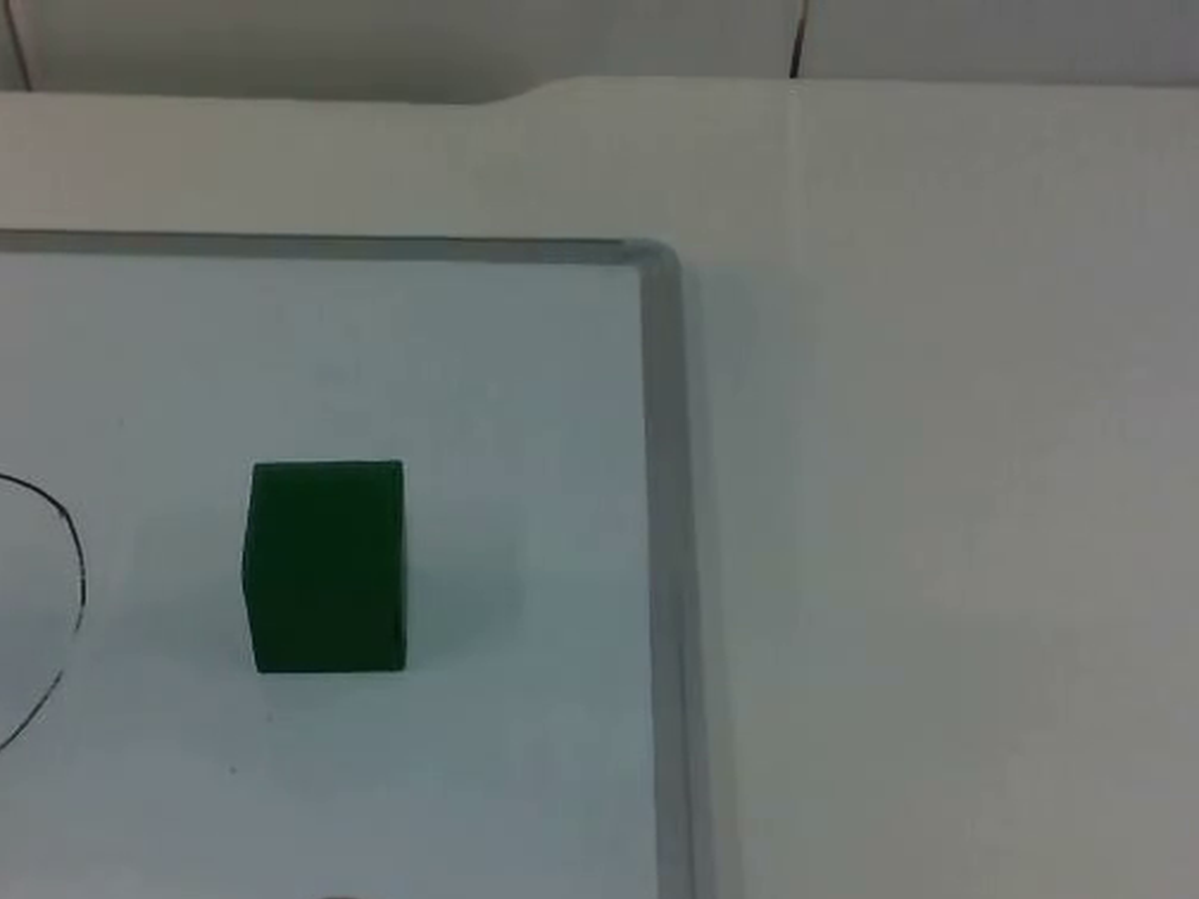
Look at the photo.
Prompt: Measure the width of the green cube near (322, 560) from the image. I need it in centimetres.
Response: Somewhere near 4.9 cm.

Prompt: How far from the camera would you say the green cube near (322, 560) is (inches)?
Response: Estimated at 17.2 in.

